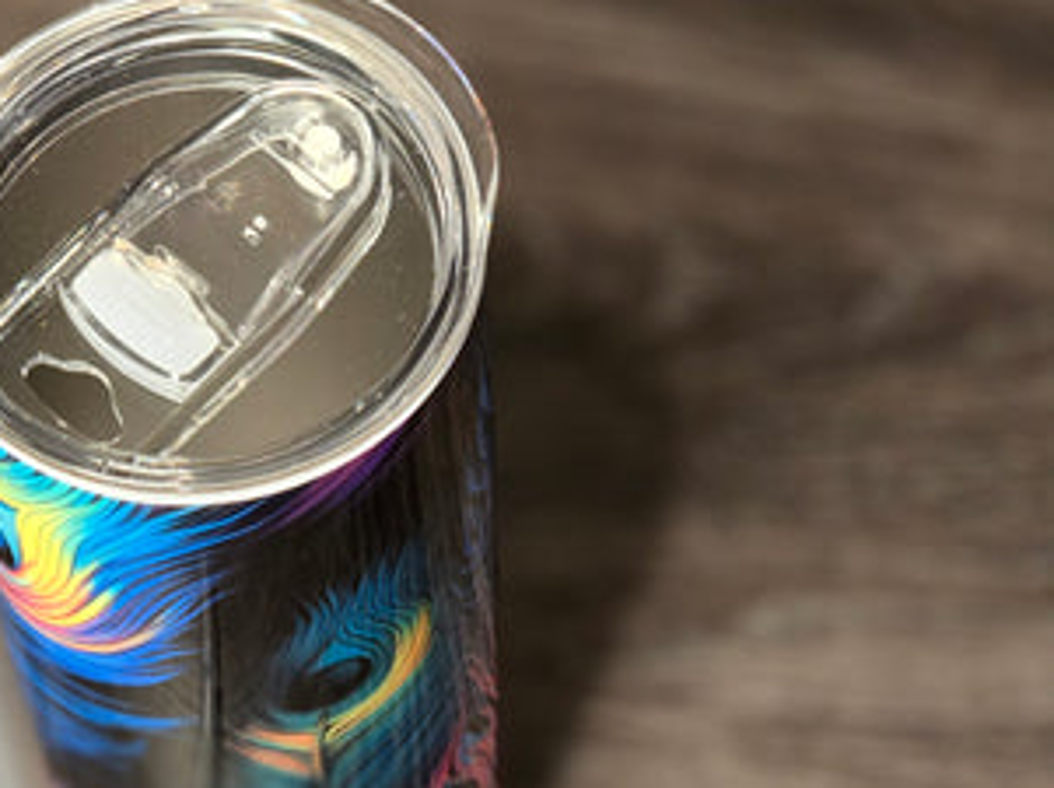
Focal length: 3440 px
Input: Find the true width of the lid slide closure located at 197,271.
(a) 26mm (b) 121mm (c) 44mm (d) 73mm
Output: a
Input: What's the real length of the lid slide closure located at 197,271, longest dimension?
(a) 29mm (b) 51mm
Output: b
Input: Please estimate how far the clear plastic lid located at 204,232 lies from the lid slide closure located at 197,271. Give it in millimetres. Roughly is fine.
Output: 5mm
